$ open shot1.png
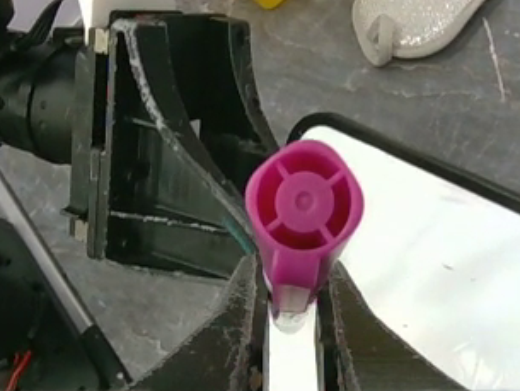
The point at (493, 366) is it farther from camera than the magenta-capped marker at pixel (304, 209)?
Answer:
Yes
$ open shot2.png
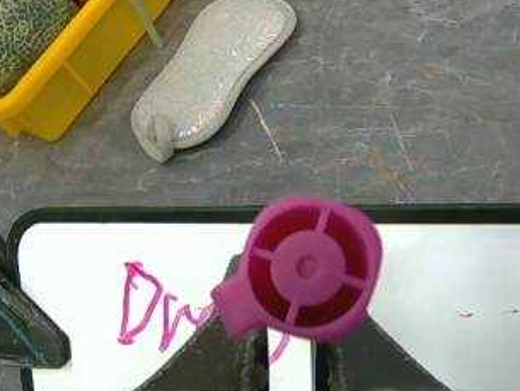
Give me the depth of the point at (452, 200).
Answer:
37.2 cm
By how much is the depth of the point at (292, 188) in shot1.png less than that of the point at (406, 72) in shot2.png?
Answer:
36.6 cm
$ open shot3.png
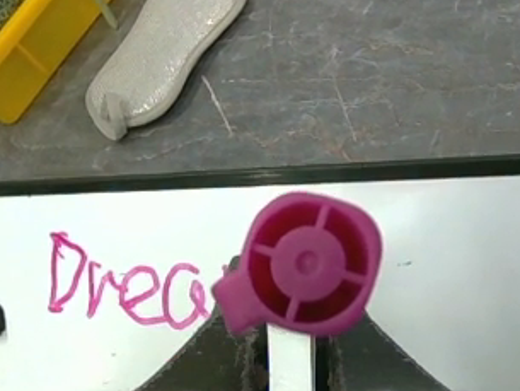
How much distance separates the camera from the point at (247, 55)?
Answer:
48.6 cm
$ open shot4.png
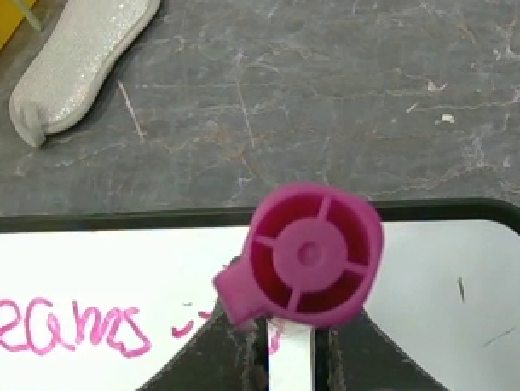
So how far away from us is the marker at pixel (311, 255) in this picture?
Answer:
8.5 cm
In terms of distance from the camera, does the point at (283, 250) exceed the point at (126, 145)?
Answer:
No
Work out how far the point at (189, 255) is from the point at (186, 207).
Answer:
20.5 cm
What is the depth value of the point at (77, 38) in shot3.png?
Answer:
57.5 cm
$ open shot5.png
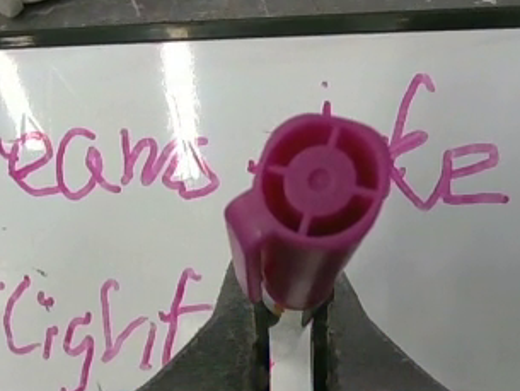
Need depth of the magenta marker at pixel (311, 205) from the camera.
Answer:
6.5 cm
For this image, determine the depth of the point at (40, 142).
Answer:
22.2 cm
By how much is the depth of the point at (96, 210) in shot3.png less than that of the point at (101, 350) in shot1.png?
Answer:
21.6 cm
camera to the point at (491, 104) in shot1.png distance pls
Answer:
40.6 cm
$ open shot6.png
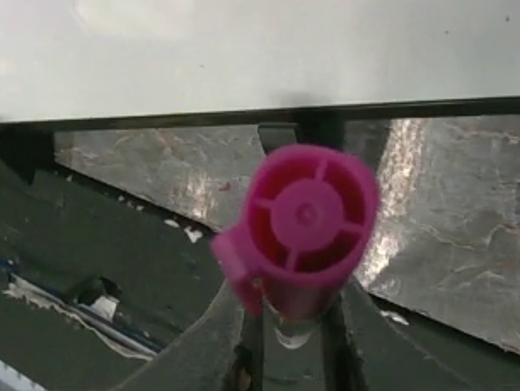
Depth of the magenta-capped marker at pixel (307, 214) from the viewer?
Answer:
6.7 cm
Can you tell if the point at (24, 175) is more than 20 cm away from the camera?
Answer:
Yes
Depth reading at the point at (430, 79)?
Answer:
18.2 cm
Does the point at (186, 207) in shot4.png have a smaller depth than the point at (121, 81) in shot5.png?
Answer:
No
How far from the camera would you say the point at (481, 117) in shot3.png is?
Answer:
37.6 cm
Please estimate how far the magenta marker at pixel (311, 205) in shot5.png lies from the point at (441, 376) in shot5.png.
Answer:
15.4 cm
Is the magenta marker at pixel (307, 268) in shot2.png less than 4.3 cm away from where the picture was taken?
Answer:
No
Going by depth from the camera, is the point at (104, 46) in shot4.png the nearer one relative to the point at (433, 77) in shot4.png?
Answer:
No
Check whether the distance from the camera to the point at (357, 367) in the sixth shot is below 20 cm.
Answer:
Yes
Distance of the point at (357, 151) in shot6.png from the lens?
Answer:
23.0 cm
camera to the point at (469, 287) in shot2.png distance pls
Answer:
19.2 cm
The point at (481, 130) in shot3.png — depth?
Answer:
37.1 cm
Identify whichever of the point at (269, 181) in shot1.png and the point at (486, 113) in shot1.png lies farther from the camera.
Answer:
The point at (486, 113) in shot1.png
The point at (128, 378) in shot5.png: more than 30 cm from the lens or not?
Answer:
No
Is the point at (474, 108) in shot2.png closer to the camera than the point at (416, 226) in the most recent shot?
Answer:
No
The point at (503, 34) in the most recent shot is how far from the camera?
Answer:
16.2 cm
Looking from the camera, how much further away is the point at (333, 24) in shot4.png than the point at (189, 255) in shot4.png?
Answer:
22.2 cm
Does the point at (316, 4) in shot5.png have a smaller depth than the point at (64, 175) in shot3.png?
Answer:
Yes
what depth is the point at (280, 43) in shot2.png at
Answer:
49.3 cm
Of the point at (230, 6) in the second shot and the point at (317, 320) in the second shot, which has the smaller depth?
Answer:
The point at (317, 320) in the second shot
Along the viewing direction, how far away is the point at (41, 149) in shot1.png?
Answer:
30.9 cm
